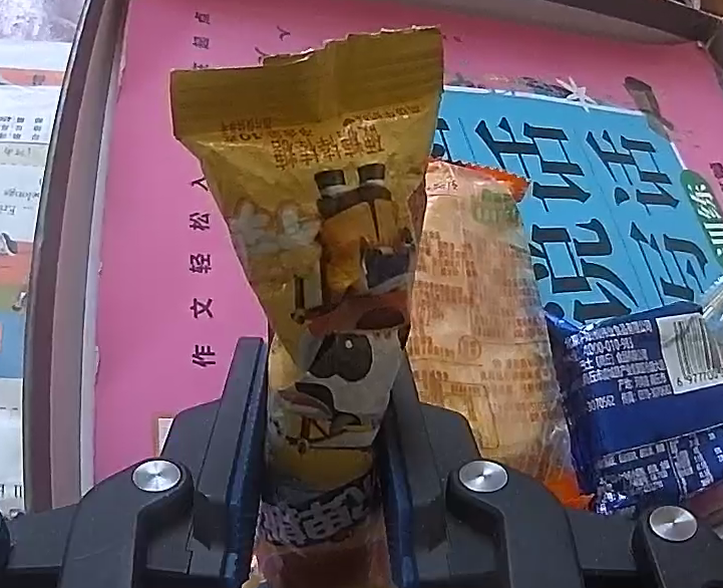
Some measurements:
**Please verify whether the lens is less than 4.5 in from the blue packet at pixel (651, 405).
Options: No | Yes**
No

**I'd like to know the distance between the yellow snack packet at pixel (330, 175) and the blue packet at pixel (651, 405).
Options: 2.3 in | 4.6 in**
4.6 in

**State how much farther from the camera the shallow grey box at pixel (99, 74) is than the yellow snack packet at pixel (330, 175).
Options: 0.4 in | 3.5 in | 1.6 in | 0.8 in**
3.5 in

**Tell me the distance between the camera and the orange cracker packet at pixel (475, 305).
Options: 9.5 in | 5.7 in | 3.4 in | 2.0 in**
5.7 in

